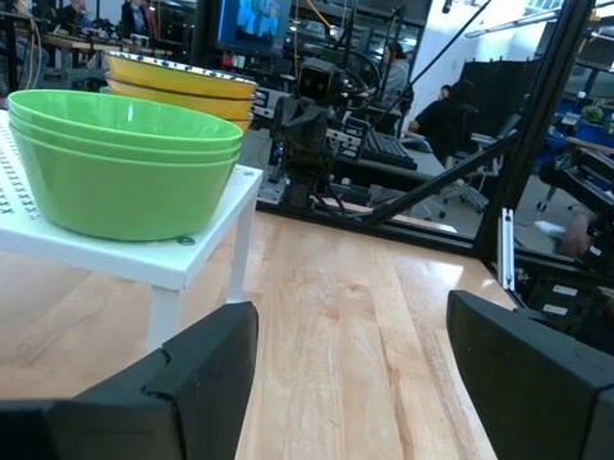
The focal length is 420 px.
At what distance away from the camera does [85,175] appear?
19.0cm

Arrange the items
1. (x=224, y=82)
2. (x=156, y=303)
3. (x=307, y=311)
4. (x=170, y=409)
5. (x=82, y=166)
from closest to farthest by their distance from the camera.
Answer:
(x=170, y=409) < (x=82, y=166) < (x=156, y=303) < (x=224, y=82) < (x=307, y=311)

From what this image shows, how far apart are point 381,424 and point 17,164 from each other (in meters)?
0.35

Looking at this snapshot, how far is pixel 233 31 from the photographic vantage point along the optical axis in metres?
1.10

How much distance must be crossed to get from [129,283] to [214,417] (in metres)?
0.43

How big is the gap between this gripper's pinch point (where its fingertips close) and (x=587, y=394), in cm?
5.9

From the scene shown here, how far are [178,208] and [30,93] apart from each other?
107 millimetres

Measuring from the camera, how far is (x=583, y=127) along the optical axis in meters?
3.61

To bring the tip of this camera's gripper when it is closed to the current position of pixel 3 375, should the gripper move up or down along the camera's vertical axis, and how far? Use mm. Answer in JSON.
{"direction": "down", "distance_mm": 92}

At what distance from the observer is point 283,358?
1.324 feet

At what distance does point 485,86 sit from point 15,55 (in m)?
3.91

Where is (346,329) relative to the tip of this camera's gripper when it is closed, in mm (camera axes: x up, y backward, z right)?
(-93, -362, 33)

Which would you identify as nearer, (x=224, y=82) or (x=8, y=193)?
(x=8, y=193)

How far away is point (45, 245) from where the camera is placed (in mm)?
212

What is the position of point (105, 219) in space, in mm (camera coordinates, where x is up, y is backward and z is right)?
(5, -207, -101)

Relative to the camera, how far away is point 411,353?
0.46 metres

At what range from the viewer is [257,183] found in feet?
1.30

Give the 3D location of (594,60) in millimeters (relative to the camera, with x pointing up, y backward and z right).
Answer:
(1630, -3930, 2762)

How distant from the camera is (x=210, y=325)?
0.281ft

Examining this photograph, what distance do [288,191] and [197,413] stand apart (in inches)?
28.08

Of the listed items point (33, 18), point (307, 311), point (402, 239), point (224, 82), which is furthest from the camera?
point (33, 18)

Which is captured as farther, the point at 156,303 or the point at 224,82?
the point at 224,82

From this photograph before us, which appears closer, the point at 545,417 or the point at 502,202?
the point at 545,417

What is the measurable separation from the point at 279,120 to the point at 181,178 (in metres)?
0.36

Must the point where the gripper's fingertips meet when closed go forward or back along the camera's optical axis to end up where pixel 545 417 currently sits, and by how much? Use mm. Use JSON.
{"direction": "back", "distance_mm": 42}

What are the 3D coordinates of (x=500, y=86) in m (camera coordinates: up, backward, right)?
(1.074, -3.068, 1.447)

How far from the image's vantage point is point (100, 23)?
450.1cm
